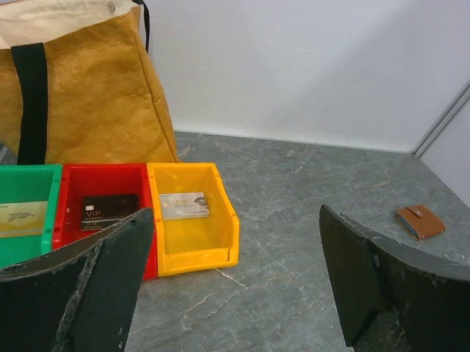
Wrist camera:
Give the lateral move that would center the gripper on the gold card seen at (22, 219).
A. 12.6 in to the right
B. 12.6 in to the left
B
Is the gripper going to be short of the gold card seen at (22, 219) even after moving 10 in in the direction it points?
A. Yes
B. No
B
Report fingertip-to-black VIP card seen at (101, 210) range.
A. 61.3 in
B. 30.4 in
C. 15.0 in
C
